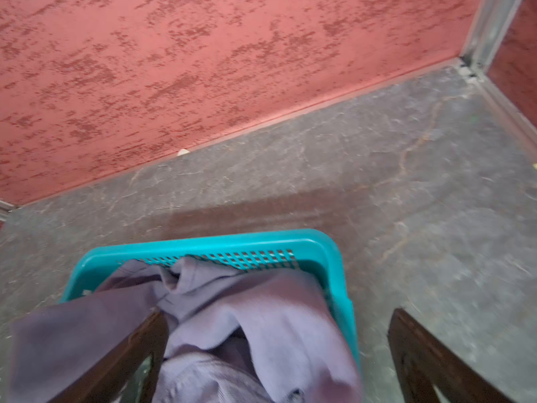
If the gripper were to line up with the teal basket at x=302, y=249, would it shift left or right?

Right

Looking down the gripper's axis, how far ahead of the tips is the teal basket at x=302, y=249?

13.5 cm

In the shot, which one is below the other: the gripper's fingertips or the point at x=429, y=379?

The point at x=429, y=379

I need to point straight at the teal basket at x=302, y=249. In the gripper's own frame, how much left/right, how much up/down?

Right 2.8 cm, then down 7.0 cm

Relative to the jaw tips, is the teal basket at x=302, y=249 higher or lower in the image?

Higher

